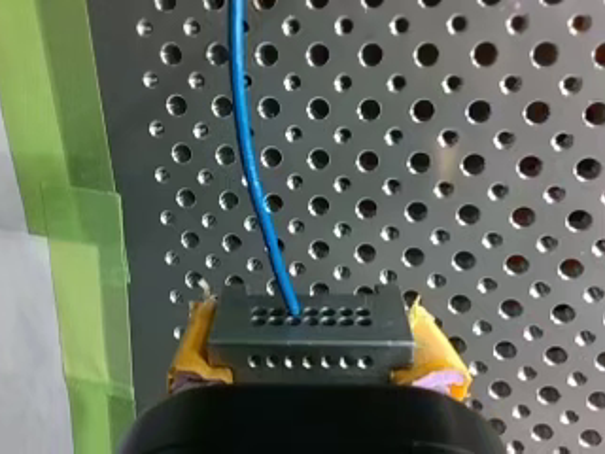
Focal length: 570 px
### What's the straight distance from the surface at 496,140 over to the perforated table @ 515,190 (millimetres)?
about 20mm

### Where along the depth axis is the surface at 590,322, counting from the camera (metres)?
about 0.230m

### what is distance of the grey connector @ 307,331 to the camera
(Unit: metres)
about 0.110m

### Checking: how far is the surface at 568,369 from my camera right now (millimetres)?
about 239mm

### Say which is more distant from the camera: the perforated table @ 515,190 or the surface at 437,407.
the perforated table @ 515,190

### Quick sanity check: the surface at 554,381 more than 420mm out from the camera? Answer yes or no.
no

